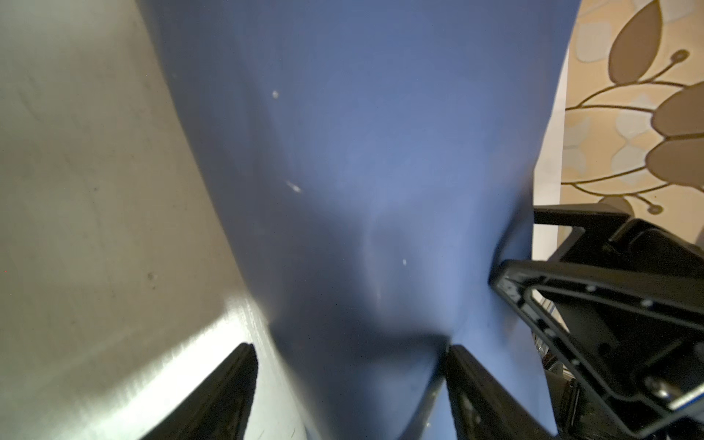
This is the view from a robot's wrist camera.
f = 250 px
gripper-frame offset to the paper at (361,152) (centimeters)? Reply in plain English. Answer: It's 0.2 cm to the right, 7.6 cm up and 1.0 cm back.
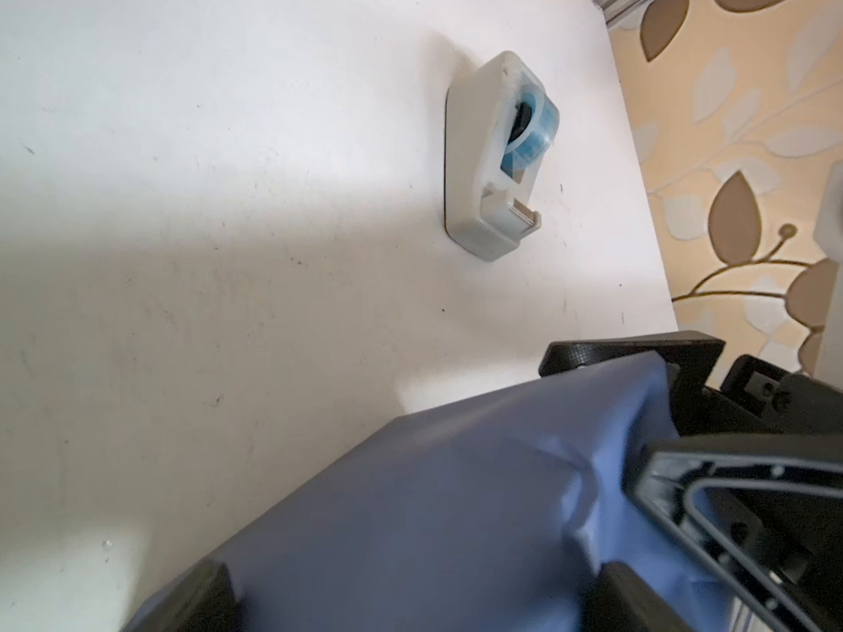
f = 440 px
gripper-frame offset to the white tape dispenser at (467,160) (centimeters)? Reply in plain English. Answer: It's 3.3 cm to the right, 5.4 cm up and 23.4 cm forward.
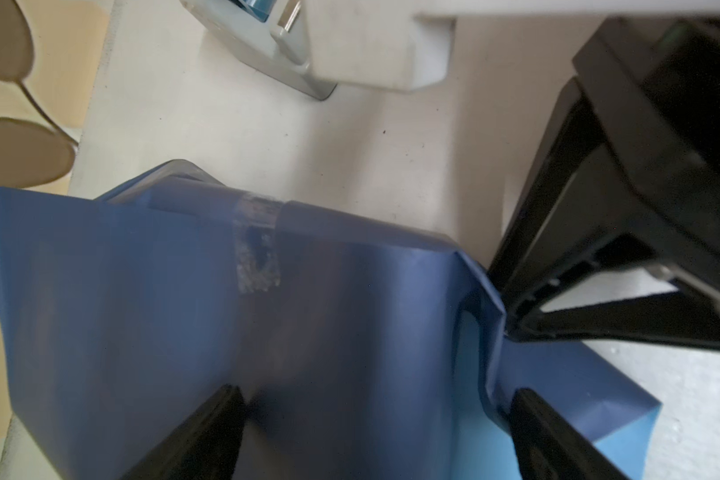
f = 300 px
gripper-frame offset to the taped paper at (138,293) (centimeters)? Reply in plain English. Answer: It's 9.4 cm to the left, 1.7 cm up and 3.2 cm forward.
